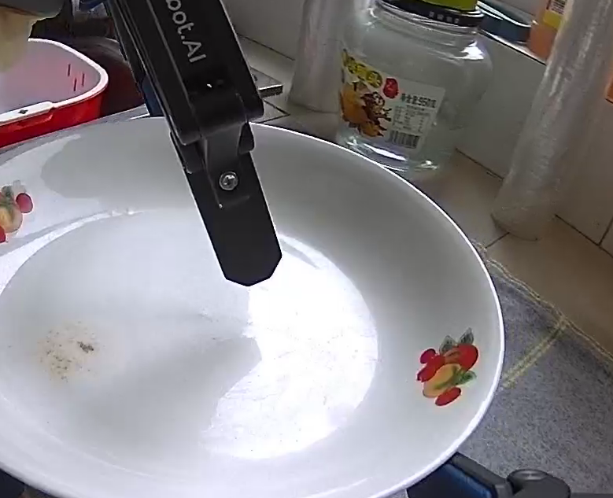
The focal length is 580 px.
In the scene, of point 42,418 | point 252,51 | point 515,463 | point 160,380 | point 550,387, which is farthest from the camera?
point 252,51

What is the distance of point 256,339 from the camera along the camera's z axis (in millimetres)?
162

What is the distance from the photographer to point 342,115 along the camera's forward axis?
0.436m

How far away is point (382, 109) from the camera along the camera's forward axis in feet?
1.313

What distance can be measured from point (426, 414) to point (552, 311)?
0.235 metres

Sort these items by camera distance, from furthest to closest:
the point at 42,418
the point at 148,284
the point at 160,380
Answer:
the point at 148,284 > the point at 160,380 > the point at 42,418

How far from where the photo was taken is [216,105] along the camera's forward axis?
115 millimetres

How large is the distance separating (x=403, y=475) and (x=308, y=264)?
94 mm

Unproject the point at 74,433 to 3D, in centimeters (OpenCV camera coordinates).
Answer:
(-5.3, 4.2, 12.2)

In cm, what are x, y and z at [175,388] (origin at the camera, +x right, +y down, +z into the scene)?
(-3.3, 3.5, 14.3)

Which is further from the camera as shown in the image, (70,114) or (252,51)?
(252,51)

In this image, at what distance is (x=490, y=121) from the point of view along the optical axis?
45.9 centimetres

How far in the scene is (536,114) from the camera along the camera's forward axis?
1.207ft

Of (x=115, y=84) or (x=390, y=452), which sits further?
(x=115, y=84)

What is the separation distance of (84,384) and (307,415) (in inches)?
2.24

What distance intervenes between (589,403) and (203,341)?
0.231 m

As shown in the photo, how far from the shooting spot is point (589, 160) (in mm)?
406

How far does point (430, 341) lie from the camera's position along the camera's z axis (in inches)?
6.28

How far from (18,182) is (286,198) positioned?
0.091 metres

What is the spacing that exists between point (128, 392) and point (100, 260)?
4.6cm

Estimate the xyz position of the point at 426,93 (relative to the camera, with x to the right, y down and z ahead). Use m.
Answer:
(0.082, -0.105, 0.382)

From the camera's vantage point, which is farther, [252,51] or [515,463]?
[252,51]

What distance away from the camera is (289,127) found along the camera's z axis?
0.460 m
